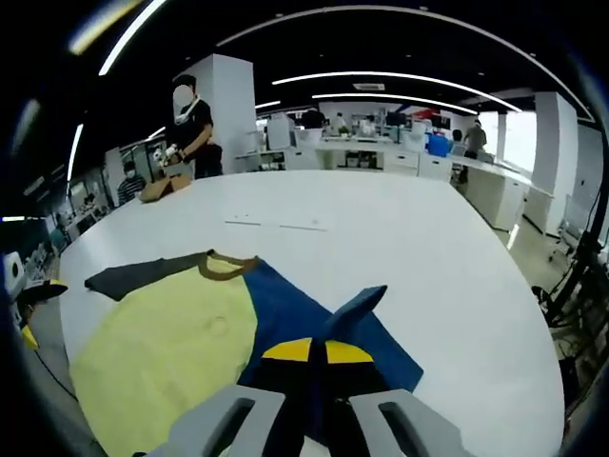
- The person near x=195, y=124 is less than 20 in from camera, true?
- no
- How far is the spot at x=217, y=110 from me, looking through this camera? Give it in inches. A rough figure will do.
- Somewhere near 85 in.
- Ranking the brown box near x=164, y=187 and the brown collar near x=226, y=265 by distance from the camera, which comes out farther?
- The more distant is the brown box.
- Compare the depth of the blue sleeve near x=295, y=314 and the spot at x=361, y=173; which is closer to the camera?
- The closer one is the blue sleeve near x=295, y=314.
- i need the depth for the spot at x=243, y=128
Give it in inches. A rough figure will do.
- It's about 107 in away.
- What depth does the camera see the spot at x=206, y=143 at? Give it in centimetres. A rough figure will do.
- 132 cm from the camera.
